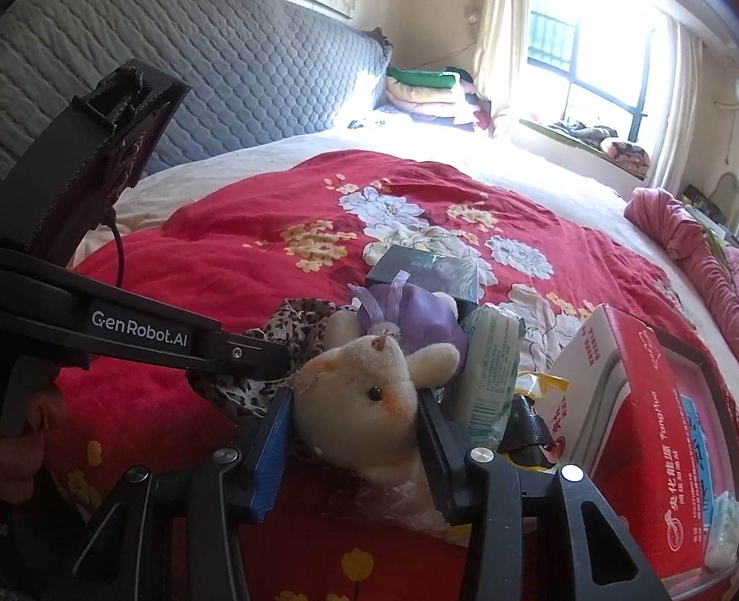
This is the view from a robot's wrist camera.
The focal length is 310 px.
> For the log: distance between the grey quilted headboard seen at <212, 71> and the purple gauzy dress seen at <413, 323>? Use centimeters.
82.4
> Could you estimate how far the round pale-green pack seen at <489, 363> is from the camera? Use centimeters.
13.4
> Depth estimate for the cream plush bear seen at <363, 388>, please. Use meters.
0.104
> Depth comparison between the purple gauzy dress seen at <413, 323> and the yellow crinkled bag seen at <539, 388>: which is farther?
yellow crinkled bag
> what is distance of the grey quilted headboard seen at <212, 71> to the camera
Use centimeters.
54.7
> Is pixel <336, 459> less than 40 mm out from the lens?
no
